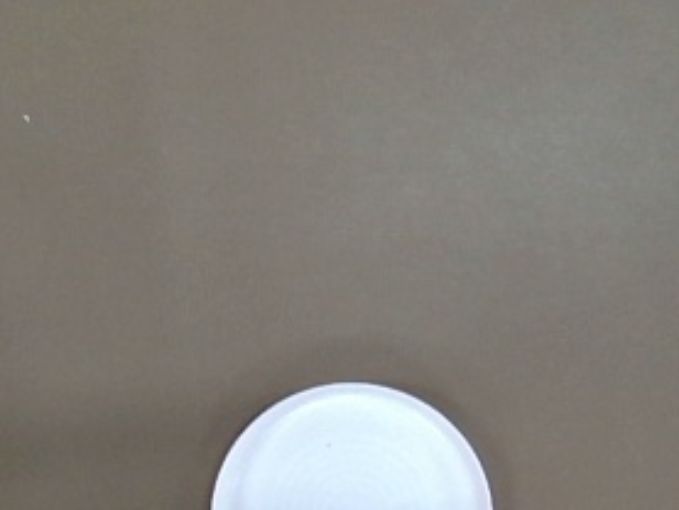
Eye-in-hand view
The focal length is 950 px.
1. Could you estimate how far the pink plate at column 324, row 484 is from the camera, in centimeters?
around 61.9 centimeters
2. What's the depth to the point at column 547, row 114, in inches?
around 24.4 inches
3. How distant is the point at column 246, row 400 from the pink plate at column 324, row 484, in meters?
around 0.076 meters
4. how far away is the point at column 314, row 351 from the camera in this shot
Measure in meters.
around 0.624 meters
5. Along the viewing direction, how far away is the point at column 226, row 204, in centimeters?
around 62.8 centimeters
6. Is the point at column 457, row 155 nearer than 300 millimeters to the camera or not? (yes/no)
no
